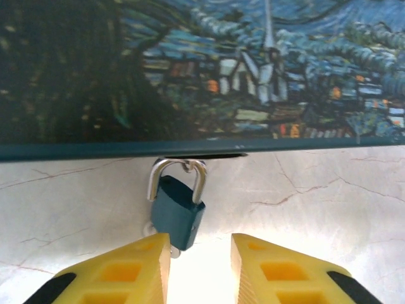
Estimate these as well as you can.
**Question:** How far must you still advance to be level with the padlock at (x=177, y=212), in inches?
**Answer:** 0.4 in in the pointing direction.

